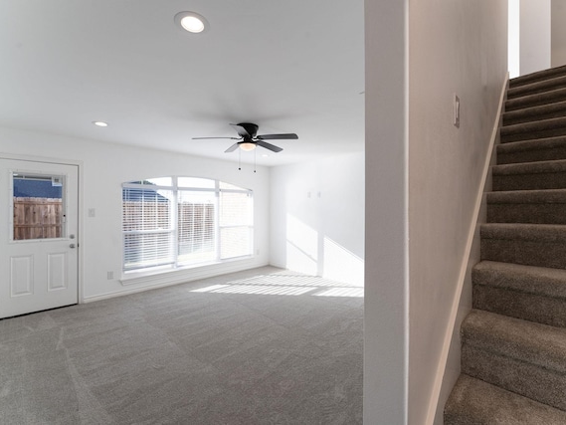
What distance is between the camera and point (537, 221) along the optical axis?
149cm

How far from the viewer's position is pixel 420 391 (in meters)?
0.86

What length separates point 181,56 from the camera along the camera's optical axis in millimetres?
1952

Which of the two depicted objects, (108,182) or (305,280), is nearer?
(108,182)

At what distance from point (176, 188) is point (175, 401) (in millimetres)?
4004

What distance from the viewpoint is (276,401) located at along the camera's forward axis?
201 centimetres

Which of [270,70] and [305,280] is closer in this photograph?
[270,70]

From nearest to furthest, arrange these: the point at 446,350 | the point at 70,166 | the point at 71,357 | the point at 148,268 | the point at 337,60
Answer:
1. the point at 446,350
2. the point at 337,60
3. the point at 71,357
4. the point at 70,166
5. the point at 148,268

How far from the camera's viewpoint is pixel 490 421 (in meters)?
0.92

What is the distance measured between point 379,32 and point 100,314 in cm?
444

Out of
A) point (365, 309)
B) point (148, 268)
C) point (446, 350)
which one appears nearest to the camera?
point (365, 309)

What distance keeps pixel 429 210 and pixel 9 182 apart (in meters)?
4.88

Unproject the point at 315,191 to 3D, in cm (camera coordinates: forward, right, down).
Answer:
(593, 71, -45)

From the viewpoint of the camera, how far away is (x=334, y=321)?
3440 millimetres

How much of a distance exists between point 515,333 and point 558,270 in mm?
430

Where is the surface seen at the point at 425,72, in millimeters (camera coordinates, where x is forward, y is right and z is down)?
(845, 435, -429)

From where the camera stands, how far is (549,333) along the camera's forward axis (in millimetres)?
1058

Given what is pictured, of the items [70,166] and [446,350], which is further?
[70,166]

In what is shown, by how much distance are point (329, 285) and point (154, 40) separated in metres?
4.61

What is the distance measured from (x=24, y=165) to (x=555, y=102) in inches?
229

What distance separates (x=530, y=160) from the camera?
184cm

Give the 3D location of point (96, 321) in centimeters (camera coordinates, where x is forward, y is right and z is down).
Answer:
(346, -233, 137)

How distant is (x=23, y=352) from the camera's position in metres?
2.70
